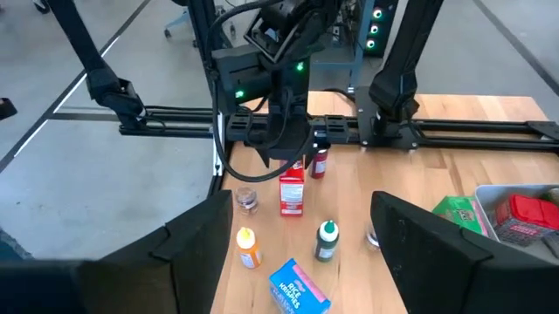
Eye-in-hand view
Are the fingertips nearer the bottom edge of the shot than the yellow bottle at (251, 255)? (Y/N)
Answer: N
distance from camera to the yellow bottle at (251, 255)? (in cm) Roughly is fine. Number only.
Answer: 44
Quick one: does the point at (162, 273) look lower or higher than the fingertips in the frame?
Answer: lower
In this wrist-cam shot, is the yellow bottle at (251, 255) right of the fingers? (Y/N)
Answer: N
